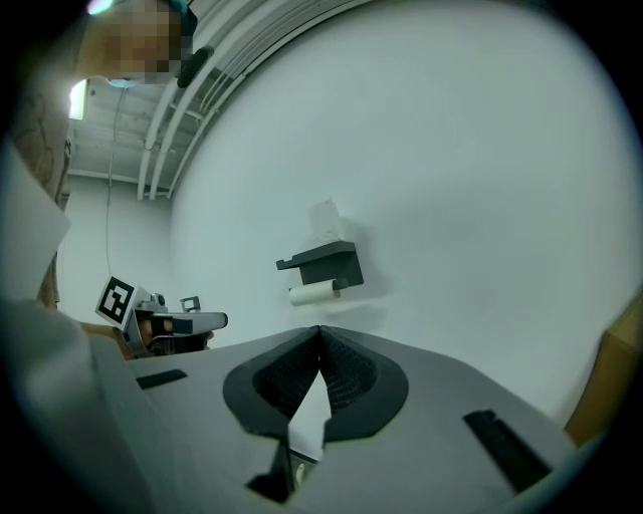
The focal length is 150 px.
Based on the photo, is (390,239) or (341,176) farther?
(341,176)

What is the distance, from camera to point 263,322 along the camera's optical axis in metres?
0.505

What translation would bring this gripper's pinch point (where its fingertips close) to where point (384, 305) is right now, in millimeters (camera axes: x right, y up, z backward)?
(145, -60, -205)

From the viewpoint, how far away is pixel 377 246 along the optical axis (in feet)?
1.050

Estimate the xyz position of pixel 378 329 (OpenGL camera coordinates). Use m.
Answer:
(0.130, -0.173, -0.316)

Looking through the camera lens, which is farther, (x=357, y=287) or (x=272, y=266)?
(x=272, y=266)

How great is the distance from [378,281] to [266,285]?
0.358 metres

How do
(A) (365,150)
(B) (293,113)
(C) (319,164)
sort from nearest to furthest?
(A) (365,150), (C) (319,164), (B) (293,113)

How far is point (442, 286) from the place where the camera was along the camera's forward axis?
0.253 meters

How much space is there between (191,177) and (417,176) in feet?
5.559

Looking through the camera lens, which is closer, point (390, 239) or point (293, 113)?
point (390, 239)

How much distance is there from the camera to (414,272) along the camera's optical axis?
282mm

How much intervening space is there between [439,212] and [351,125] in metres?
0.324

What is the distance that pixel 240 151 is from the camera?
60.3 centimetres

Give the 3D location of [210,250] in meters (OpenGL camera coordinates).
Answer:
(-0.610, 0.022, -0.724)

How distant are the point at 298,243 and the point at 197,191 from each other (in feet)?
3.555

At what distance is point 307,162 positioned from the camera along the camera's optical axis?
0.408 meters

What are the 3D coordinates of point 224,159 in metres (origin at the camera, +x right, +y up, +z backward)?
(-0.551, 0.542, -0.690)

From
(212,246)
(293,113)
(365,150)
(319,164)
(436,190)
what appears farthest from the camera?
(212,246)

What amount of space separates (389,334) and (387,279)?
0.129 m

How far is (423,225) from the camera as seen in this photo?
0.272 meters

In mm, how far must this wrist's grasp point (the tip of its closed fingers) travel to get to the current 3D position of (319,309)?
299

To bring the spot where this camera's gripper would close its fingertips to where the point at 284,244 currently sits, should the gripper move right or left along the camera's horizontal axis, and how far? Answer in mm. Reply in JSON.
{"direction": "left", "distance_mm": 104}

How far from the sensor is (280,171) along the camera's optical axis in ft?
1.512

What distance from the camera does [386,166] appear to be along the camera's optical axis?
0.304 m

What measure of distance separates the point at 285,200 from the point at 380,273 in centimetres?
34.4

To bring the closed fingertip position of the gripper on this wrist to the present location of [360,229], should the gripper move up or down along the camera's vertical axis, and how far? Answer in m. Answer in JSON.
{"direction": "up", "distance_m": 0.111}
